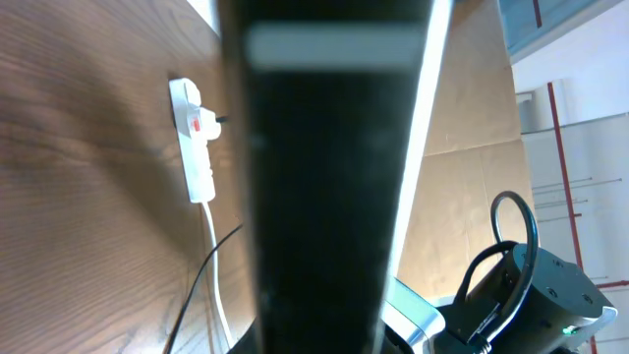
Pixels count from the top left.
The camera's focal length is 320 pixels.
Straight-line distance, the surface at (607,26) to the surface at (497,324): 246.3 centimetres.
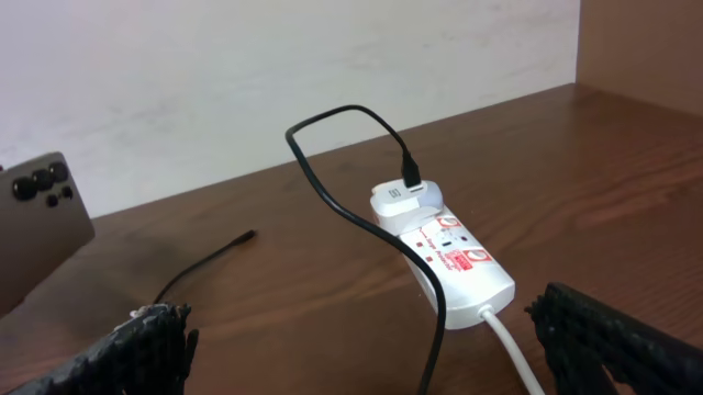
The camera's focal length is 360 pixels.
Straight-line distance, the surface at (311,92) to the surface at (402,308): 39.2 centimetres.
